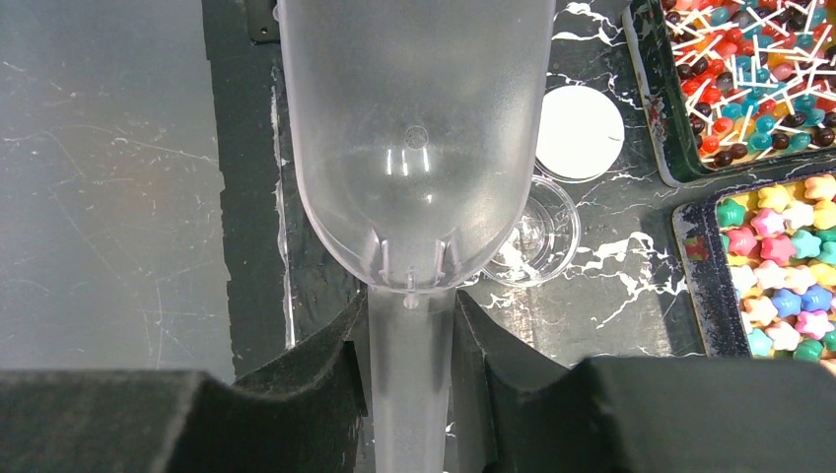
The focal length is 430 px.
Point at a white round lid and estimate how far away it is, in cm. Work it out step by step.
Pixel: (582, 123)
Endpoints: (574, 181), (588, 87)
Size in pixels = sqrt((588 - 574)^2 + (181 - 87)^2) = 95 px
Physical size: about 8.3 cm
Distance = focal length * physical size / size in pixels = 430 * 8.3 / 95 = 37.6 cm
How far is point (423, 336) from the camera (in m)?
0.121
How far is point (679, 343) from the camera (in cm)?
35.7
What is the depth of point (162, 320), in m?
0.374
